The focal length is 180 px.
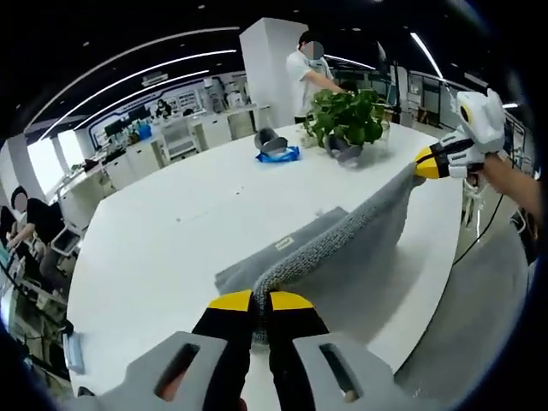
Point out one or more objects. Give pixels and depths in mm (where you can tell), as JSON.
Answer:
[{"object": "potted plant", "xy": [346, 121], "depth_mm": 600}, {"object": "grey towel", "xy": [343, 248]}]

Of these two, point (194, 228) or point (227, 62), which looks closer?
point (194, 228)

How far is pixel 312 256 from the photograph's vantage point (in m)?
0.124

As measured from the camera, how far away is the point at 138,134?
2.590m

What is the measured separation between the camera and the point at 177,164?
89.6 centimetres

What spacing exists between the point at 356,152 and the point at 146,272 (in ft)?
2.427

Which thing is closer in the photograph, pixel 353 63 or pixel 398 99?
pixel 398 99

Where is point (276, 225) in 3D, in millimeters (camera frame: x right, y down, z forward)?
(22, 40, 422)

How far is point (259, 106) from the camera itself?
2839mm

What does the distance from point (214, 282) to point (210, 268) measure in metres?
0.037

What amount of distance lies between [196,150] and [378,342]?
280.6 cm

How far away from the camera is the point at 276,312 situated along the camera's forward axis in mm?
78

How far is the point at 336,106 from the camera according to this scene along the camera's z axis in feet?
1.998

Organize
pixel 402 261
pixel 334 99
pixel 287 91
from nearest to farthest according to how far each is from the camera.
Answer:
pixel 402 261 → pixel 334 99 → pixel 287 91

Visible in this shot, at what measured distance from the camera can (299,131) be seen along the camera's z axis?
77.5 cm

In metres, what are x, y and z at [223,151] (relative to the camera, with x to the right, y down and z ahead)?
(-0.232, -0.301, 0.920)

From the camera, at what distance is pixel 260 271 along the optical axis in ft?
1.064

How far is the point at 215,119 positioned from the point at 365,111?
240.1 centimetres
